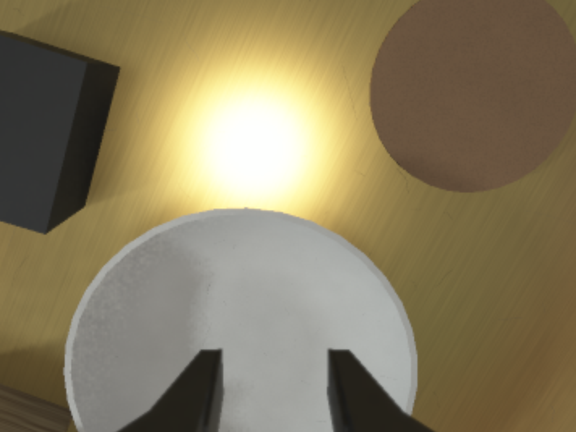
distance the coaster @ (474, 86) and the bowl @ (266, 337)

About 6.0 inches.

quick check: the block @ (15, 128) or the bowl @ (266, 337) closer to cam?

The block.

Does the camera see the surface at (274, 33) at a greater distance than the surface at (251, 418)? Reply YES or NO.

NO.

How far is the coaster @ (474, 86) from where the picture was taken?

About 9.7 inches.

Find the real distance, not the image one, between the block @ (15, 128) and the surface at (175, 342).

About 5.0 inches.

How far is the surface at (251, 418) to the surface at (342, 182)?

About 5.1 inches.

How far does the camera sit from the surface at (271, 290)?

About 10.4 inches.

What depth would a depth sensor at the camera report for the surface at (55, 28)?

About 9.2 inches.

